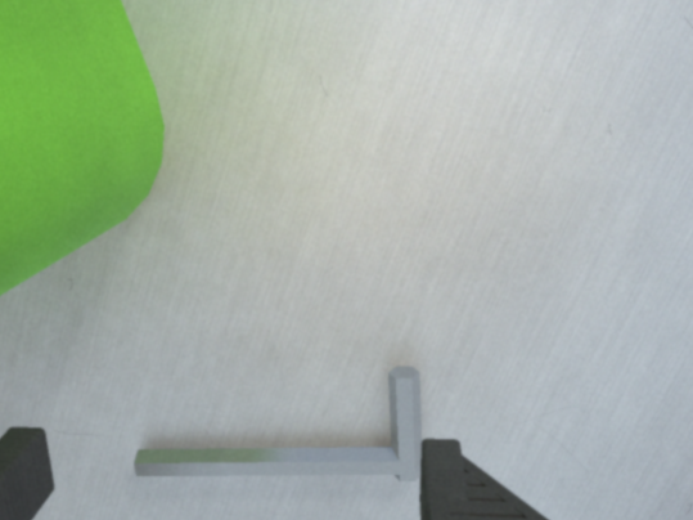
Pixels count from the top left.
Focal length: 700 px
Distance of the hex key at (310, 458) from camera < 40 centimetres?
yep
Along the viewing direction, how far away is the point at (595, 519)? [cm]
17.1 centimetres
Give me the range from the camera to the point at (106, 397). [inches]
6.8 inches
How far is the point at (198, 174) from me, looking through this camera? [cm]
15.4 centimetres
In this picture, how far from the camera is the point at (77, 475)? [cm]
18.0 centimetres
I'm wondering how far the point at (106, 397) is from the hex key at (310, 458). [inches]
2.1 inches
